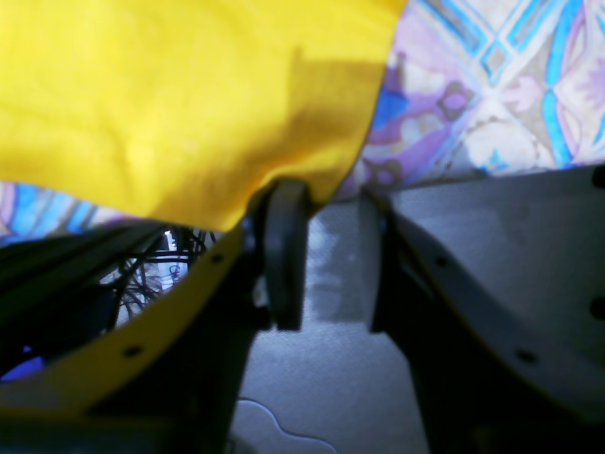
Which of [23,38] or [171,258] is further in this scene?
[171,258]

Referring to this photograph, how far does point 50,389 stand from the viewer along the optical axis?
50 mm

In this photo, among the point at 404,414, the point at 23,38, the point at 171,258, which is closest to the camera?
the point at 23,38

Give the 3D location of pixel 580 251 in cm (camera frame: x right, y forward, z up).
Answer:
(77.9, 90.8, -7.0)

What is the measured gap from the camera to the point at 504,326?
59 millimetres

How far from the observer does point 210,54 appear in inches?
3.91

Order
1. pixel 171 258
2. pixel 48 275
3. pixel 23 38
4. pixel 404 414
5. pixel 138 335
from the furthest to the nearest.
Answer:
pixel 404 414 > pixel 171 258 > pixel 48 275 > pixel 23 38 > pixel 138 335

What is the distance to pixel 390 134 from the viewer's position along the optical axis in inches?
4.30

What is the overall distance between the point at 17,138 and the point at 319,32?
3.52 inches

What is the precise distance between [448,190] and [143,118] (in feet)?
2.861

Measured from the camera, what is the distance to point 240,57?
100mm

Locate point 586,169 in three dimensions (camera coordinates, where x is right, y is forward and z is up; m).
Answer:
(0.766, 0.874, 0.154)

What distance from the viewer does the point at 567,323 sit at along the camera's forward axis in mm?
939

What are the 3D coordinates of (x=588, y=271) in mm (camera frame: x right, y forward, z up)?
(813, 918, -126)

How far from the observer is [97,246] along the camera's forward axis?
1.443 ft

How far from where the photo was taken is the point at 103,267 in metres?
0.435

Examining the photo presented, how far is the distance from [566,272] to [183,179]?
1130mm

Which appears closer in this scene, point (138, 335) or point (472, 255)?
point (138, 335)

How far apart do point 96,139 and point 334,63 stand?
7.2 cm

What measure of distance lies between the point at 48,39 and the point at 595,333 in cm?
131.4

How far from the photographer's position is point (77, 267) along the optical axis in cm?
39.7

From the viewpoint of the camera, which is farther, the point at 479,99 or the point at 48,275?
the point at 48,275

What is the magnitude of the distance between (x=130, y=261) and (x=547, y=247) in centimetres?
99.6
